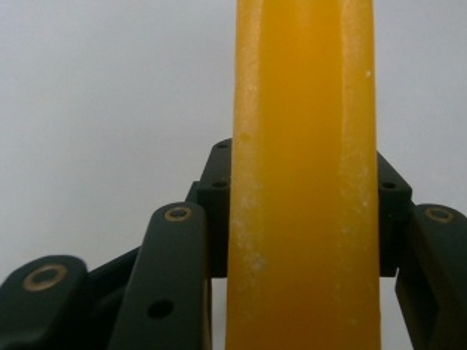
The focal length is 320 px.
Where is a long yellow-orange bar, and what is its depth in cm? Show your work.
Position in the image: (303, 257)
Endpoints: (233, 172), (375, 172)
Apparent size = 375 - 233 = 142 px
Real size ~ 3.3 cm
Depth = focal length * real size / apparent size = 320 * 3.3 / 142 = 7.4 cm
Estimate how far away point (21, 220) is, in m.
0.163
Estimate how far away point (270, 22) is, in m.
0.077
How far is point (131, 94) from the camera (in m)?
0.181
